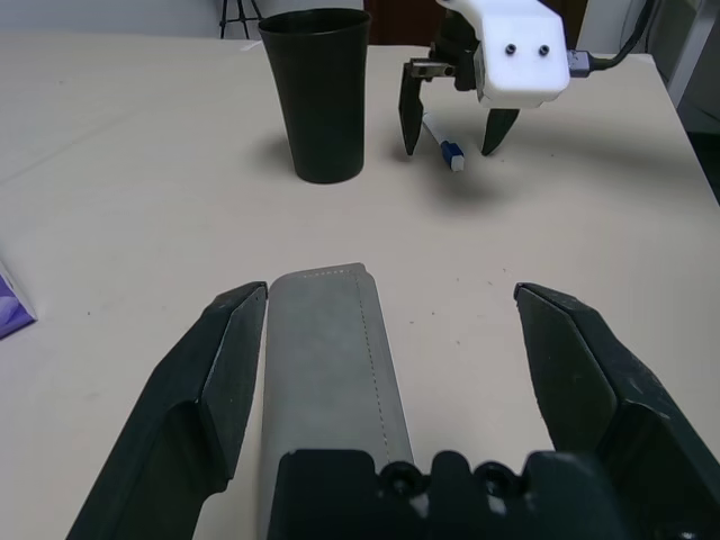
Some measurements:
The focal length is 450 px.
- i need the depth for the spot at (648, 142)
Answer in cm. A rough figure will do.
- 39 cm
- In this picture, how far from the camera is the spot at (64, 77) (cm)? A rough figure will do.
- 65 cm
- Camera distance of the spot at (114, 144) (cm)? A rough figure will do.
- 45 cm
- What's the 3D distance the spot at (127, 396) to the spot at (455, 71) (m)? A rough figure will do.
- 0.29 m
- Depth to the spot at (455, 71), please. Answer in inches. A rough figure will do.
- 12 in
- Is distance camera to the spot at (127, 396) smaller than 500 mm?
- Yep
